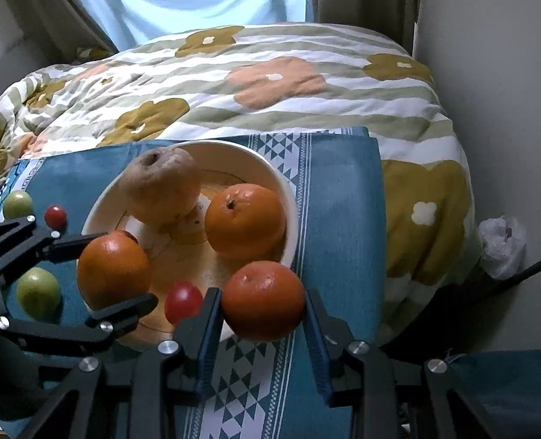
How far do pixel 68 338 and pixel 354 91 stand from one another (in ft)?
2.46

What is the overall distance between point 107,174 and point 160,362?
31.4cm

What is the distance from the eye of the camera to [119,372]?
0.06 m

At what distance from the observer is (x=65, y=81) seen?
908 millimetres

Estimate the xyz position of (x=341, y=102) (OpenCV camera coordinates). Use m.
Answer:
(0.179, -0.296, 0.617)

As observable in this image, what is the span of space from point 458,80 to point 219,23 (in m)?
1.21

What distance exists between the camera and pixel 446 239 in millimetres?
413

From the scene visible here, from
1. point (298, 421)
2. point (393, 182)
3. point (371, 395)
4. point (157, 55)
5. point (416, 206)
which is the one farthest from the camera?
point (157, 55)

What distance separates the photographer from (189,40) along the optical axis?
0.94 m

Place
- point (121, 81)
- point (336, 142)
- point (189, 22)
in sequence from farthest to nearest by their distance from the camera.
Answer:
point (189, 22), point (121, 81), point (336, 142)

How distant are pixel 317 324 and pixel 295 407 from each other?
11.7cm

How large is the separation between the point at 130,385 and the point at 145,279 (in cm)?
11.4

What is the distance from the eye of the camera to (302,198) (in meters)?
0.25

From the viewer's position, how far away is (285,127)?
1.950ft

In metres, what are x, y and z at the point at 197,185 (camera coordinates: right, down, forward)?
(-0.061, -0.029, 0.220)

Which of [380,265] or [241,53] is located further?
[241,53]

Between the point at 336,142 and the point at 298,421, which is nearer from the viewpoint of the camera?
the point at 298,421

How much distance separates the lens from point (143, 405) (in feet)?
0.16

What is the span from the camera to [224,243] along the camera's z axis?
0.19 meters

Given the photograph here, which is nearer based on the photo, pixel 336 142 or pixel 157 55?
pixel 336 142

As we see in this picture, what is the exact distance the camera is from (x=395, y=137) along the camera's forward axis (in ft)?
1.73

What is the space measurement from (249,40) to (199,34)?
0.902ft

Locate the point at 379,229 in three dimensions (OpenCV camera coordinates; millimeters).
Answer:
(93, 8, 216)
